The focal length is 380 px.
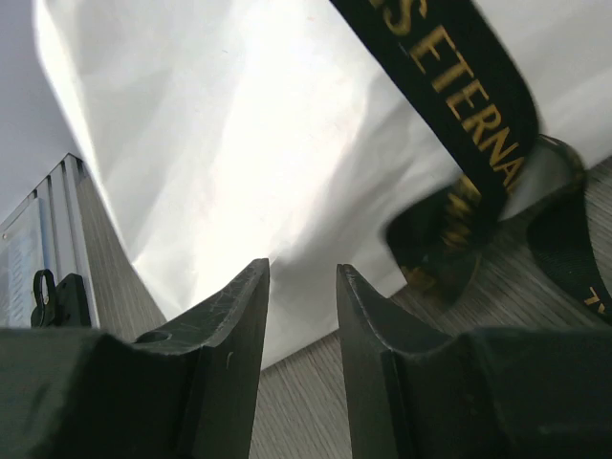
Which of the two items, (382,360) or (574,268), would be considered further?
(574,268)

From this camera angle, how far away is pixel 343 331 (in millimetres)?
122

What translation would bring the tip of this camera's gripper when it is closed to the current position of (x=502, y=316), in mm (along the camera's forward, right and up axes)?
(30, 97, -25)

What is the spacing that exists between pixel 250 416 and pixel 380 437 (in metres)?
0.052

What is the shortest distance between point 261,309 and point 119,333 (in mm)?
242

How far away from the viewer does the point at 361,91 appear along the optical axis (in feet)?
0.435

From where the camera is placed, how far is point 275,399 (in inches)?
8.74

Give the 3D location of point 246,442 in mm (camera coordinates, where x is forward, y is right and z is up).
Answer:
(105, -17, -60)

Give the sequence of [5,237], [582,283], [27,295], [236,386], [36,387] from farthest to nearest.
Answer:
1. [5,237]
2. [27,295]
3. [582,283]
4. [236,386]
5. [36,387]

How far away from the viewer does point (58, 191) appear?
47.7 centimetres

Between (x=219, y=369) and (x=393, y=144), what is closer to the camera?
(x=219, y=369)

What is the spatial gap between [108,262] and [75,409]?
0.373m

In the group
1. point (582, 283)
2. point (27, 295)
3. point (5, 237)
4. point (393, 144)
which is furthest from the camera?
point (5, 237)

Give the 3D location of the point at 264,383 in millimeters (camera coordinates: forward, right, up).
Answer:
(230, -26, -95)

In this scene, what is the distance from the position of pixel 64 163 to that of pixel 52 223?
0.100 metres

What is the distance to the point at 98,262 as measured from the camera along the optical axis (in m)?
0.373

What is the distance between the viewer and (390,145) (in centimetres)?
14.0

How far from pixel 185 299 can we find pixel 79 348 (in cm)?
14.1

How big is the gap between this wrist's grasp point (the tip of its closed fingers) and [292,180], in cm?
3.9

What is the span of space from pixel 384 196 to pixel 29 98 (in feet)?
1.589

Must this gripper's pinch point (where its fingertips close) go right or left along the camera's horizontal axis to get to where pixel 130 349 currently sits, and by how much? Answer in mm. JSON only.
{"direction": "left", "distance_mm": 17}

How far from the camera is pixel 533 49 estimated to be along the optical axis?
6.23 inches

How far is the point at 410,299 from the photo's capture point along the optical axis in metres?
0.205

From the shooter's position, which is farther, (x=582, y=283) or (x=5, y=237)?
(x=5, y=237)

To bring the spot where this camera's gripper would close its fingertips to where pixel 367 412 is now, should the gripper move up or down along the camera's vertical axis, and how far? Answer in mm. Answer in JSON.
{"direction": "down", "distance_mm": 20}

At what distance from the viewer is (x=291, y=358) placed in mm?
227

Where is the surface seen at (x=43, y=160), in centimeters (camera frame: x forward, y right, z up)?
(49.6, -35.3, 9.2)
